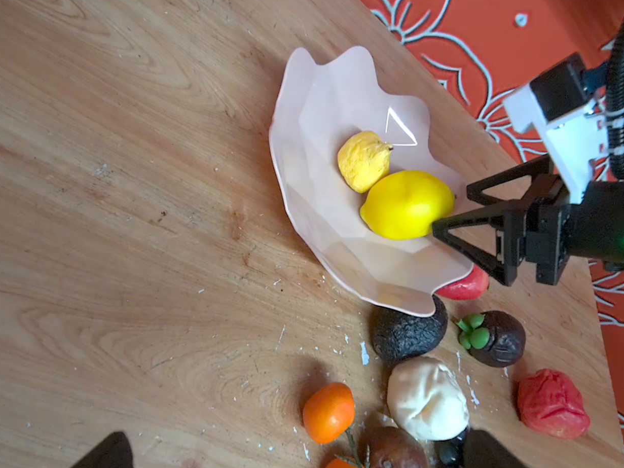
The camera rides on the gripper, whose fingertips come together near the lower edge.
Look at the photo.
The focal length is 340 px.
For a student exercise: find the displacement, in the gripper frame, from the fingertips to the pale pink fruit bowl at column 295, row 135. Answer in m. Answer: right 0.002; up 0.038; forward 0.268
